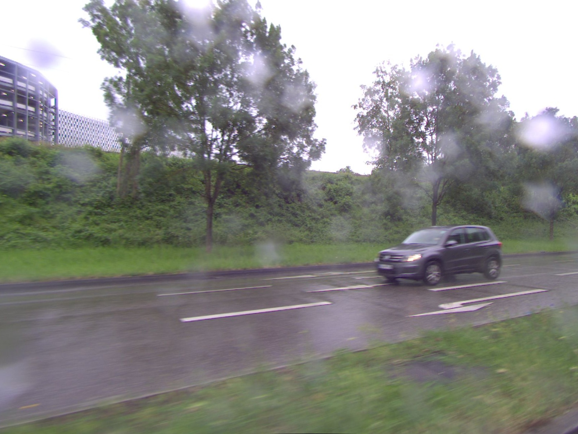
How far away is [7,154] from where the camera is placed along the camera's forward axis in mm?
22122

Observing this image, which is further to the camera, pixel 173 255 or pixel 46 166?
pixel 46 166

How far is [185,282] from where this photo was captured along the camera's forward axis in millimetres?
12150

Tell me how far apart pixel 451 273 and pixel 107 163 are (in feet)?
72.7

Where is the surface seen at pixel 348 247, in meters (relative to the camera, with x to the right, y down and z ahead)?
(3.22, 1.57, 18.77)

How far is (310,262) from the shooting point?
14.1m

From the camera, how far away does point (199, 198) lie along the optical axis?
24.0 meters

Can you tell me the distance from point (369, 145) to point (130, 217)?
20.5 meters

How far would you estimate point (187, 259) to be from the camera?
521 inches

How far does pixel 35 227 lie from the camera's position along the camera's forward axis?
1759 cm

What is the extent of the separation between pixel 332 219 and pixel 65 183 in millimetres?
16505

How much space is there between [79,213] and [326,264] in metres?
12.9

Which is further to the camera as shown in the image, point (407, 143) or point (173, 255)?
point (407, 143)

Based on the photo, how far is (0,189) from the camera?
19.1m

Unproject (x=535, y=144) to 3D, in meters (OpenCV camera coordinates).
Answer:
(21.18, -5.97, 29.16)

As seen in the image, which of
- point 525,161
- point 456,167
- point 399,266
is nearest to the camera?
point 399,266

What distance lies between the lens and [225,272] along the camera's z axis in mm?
12492

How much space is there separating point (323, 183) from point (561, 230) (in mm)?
25547

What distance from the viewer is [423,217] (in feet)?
97.5

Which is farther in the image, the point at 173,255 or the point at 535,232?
the point at 535,232

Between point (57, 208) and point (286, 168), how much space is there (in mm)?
12942

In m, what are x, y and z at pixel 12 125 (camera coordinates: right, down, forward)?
(-48.25, -15.37, 66.18)

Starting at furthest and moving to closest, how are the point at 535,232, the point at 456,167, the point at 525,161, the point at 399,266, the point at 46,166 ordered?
the point at 535,232, the point at 525,161, the point at 46,166, the point at 456,167, the point at 399,266
